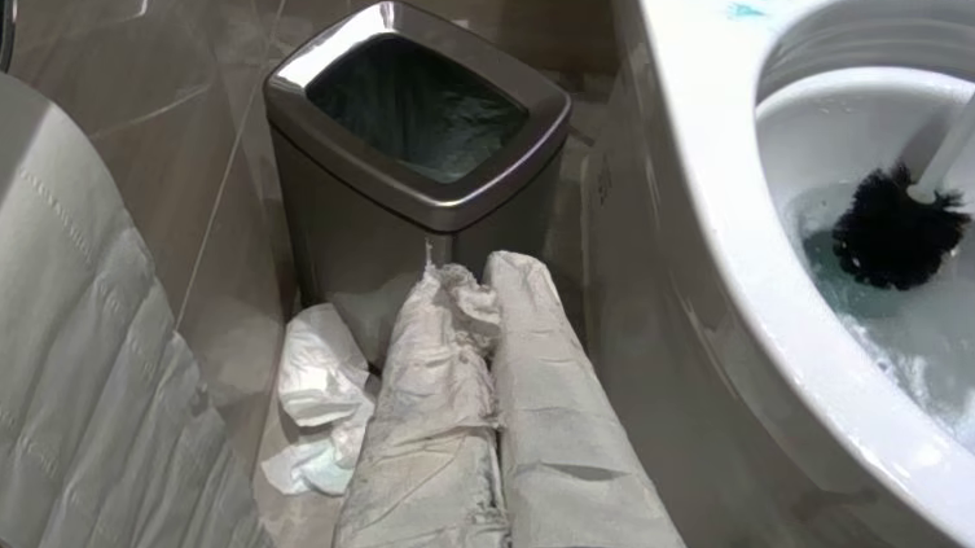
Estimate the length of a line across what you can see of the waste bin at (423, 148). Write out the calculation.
Physical size ≈ 26.8 cm
Edge pixels: (291, 237), (537, 73)
Size in the image = √((537 - 291)² + (237 - 73)²) = 296 px
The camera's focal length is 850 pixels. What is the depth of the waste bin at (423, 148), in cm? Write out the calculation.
Distance = focal length · physical size / size in the image = 850 · 26.8 / 296 = 77.0 cm
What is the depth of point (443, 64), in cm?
74.0
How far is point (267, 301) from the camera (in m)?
0.844
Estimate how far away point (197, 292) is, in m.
0.635
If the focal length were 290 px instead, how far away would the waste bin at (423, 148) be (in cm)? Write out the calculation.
Distance = focal length · physical size / size in the image = 290 · 26.8 / 296 = 26.3 cm
